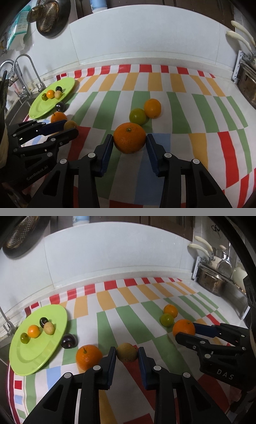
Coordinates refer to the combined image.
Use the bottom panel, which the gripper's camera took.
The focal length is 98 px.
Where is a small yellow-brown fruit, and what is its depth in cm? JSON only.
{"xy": [127, 352], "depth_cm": 11.1}
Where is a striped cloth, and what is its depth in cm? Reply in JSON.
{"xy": [137, 326], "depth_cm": 19.7}
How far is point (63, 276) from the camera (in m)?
0.254
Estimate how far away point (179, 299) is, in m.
0.283
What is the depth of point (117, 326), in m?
0.197
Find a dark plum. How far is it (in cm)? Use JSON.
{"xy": [69, 340], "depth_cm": 14.5}
